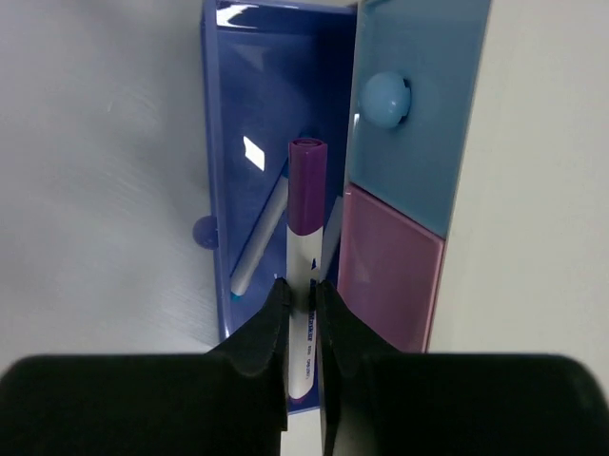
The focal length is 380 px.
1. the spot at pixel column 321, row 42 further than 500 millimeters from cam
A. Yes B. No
B
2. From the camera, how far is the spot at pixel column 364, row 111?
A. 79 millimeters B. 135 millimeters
B
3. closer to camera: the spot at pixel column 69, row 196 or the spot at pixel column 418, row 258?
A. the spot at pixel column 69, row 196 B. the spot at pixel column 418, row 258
B
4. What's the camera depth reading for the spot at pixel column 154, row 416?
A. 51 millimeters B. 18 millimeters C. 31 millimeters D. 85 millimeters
C
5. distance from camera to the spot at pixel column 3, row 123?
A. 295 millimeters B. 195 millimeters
B
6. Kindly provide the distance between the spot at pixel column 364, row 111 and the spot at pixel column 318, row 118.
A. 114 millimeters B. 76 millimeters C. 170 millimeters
A
